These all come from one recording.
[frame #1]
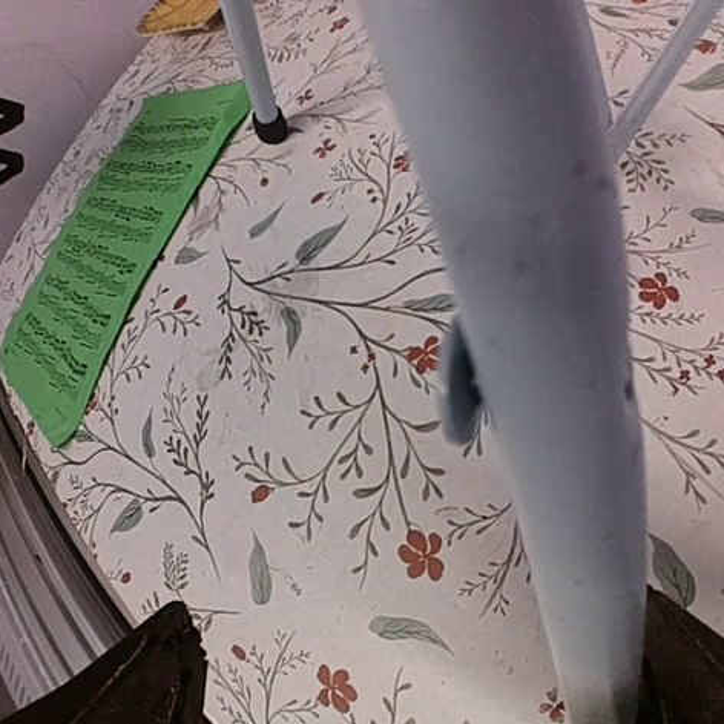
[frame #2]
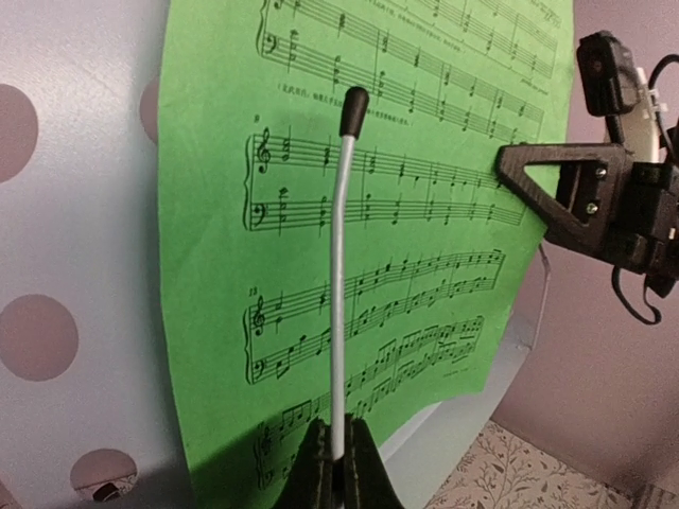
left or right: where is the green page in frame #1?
left
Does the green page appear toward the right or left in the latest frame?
right
